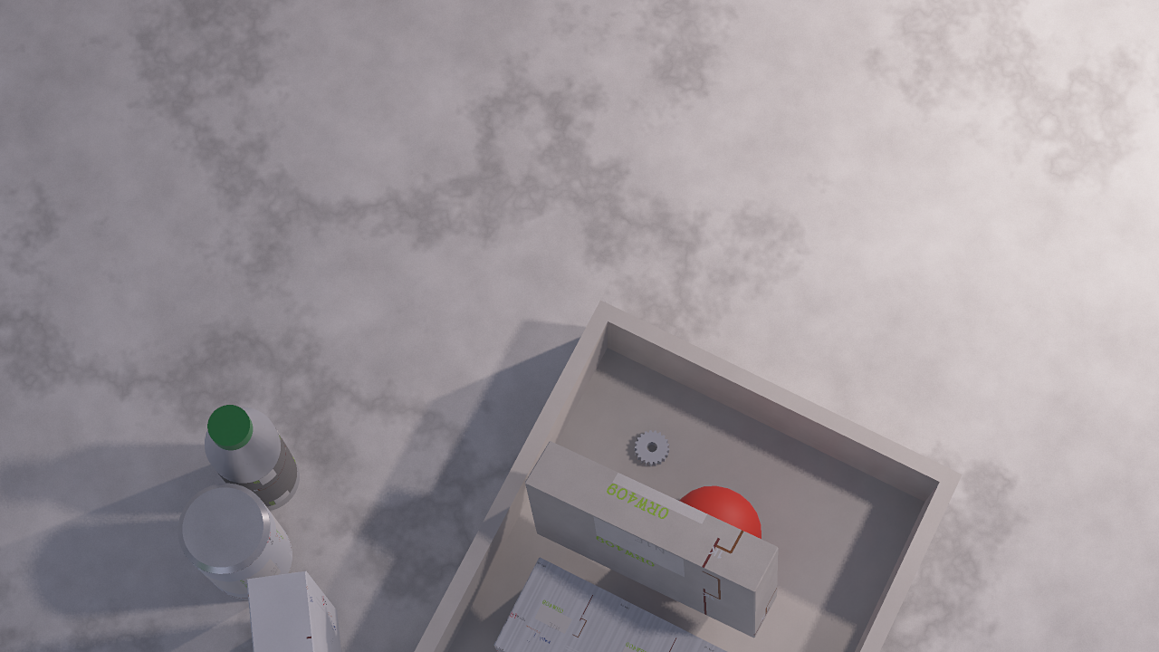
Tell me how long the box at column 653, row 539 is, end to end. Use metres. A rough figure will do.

The length of the box at column 653, row 539 is about 0.2 m.

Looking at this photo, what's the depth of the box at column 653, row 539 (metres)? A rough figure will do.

The estimated depth of the box at column 653, row 539 from the camera is 1.4 m.

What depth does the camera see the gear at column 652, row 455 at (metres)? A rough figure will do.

As far as I can tell, the gear at column 652, row 455 is 1.6 m from the camera.

